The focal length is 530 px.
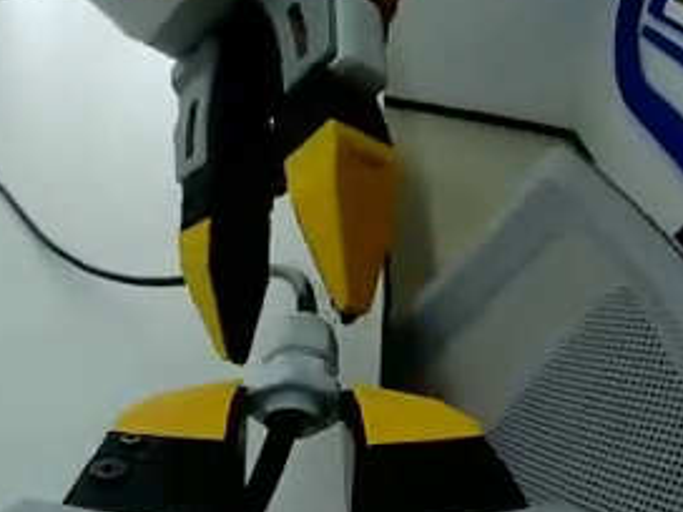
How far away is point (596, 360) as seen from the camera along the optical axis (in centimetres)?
25.8

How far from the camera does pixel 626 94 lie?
1.97m

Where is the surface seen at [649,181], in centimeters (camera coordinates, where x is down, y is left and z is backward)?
(-23.0, -121.1, -182.7)

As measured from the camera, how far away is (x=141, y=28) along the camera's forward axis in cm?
18.5

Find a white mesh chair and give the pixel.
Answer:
[611,397]

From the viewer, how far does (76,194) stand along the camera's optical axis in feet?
1.44

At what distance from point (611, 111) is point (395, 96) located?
3.463ft

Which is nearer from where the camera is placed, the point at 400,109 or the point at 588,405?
the point at 588,405

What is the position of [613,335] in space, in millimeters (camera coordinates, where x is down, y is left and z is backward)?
(47, -142, -252)

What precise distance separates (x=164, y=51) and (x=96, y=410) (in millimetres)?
213

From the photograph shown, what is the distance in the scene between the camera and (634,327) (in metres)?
0.24

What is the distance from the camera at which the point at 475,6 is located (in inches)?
85.41

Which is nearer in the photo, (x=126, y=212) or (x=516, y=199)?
(x=516, y=199)

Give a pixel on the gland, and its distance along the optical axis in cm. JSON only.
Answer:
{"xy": [290, 372], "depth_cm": 11.9}

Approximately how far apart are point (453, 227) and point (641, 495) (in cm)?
170.6

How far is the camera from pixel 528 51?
2.27 metres

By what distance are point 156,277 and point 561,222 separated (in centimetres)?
28.3

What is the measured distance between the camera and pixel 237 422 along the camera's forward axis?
9.8cm

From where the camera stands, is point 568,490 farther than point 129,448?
Yes
